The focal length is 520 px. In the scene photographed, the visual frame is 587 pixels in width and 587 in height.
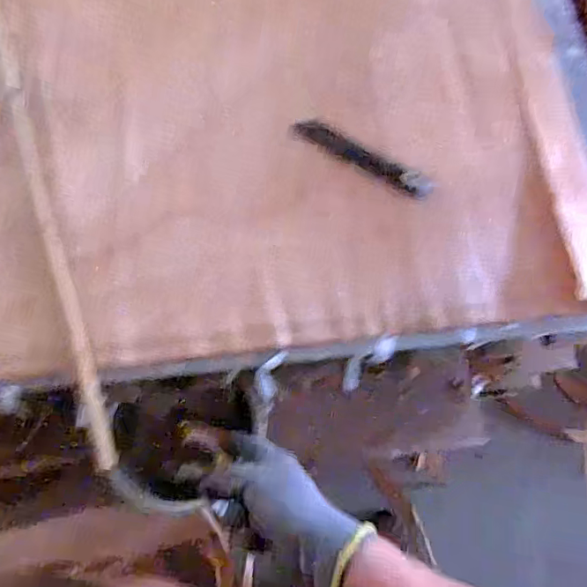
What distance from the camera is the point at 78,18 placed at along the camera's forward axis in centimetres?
60.4

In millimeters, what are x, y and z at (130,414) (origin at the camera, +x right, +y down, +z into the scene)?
(-177, 131, 562)

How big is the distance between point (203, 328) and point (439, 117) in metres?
0.34

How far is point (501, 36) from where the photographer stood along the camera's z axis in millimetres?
620

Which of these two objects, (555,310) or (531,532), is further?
(531,532)

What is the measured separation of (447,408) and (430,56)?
41.6 cm

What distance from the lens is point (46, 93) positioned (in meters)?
0.57

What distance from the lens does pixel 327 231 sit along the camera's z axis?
1.729 feet

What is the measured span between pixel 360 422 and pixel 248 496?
0.26 meters

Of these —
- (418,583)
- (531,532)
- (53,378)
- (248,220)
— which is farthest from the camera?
(531,532)

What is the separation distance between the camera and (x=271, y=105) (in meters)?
0.57

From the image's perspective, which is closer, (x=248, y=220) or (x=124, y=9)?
(x=248, y=220)

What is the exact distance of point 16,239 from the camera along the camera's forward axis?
520 mm

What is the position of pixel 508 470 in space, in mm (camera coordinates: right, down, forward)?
(511, 421, 1232)

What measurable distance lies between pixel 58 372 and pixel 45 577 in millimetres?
701

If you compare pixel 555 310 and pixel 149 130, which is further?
pixel 149 130

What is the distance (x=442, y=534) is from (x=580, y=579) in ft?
1.05

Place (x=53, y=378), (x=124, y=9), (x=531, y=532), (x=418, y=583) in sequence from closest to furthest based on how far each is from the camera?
(x=418, y=583), (x=53, y=378), (x=124, y=9), (x=531, y=532)

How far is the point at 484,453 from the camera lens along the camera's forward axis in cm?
124.0

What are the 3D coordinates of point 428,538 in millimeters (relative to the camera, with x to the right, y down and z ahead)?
(311, 565, 1192)

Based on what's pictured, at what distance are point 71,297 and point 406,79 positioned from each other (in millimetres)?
427

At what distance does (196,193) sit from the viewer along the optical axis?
1.771 feet

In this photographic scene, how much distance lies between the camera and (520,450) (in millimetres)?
1237
